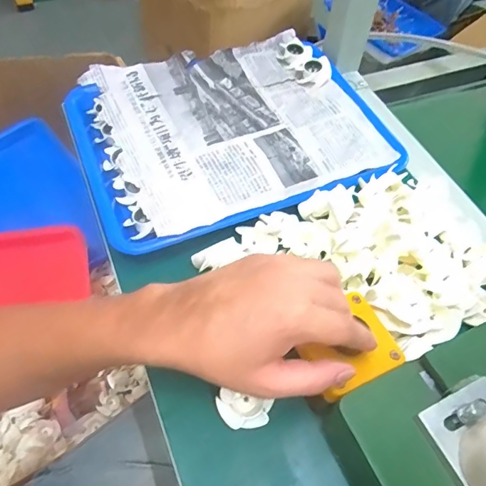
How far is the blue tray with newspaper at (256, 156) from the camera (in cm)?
50.8
